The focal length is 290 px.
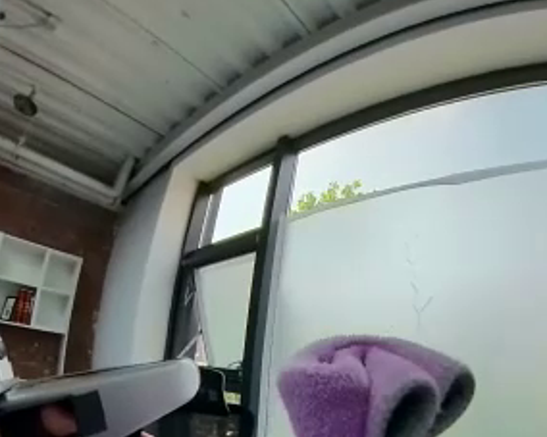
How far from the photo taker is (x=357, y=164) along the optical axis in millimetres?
1575

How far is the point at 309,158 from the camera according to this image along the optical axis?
1.91 m

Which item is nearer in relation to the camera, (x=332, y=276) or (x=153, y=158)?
(x=332, y=276)

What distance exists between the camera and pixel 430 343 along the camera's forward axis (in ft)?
2.85

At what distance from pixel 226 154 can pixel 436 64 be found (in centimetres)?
147.3

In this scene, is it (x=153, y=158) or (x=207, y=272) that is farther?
(x=153, y=158)

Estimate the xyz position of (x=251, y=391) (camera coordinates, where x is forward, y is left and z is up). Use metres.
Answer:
(1.276, 0.148, -0.825)

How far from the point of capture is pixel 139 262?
2.23m

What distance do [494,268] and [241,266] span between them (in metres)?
1.46

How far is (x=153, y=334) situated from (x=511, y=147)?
237.4 cm

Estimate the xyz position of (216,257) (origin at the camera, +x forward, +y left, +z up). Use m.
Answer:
(2.010, 0.384, -0.246)

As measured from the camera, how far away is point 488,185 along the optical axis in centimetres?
99.4

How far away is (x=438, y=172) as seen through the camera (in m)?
1.20

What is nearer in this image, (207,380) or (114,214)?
(207,380)

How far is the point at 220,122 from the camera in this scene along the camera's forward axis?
6.920 feet

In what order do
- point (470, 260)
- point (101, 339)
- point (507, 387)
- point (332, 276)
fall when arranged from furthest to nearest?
point (101, 339), point (332, 276), point (470, 260), point (507, 387)

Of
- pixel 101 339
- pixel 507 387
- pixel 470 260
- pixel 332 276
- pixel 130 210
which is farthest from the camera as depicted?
pixel 130 210

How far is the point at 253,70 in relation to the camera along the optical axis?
6.182 ft

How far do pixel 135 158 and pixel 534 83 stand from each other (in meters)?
3.09

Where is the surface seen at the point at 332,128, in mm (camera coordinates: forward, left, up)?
(1798, -331, 554)

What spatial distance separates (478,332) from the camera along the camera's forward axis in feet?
2.52

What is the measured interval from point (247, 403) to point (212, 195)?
66.35 inches

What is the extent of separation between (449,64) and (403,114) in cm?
34.9
